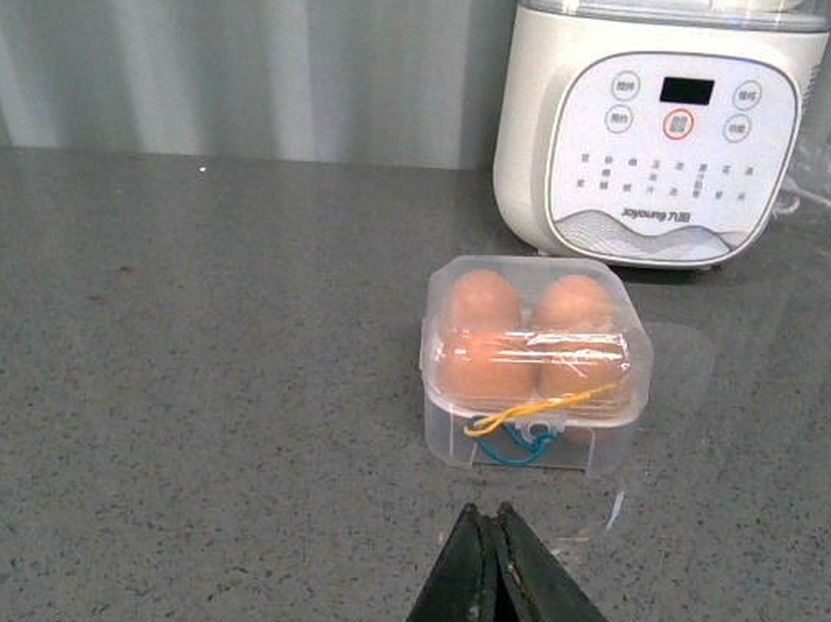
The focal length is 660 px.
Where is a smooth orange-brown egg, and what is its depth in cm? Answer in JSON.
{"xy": [482, 305], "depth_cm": 31.1}
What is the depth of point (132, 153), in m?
0.693
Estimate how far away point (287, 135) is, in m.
0.687
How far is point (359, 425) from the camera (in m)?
0.320
